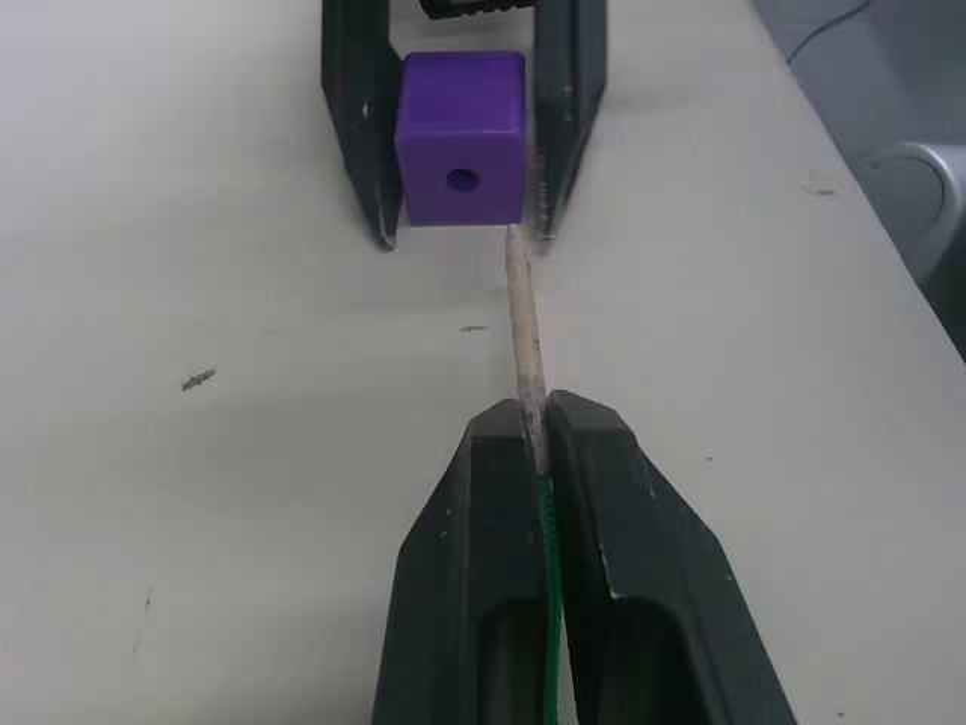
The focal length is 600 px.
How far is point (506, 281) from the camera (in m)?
0.132
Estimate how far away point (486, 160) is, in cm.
12.8
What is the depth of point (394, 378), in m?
0.123
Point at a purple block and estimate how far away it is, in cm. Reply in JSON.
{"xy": [461, 159], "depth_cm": 12.8}
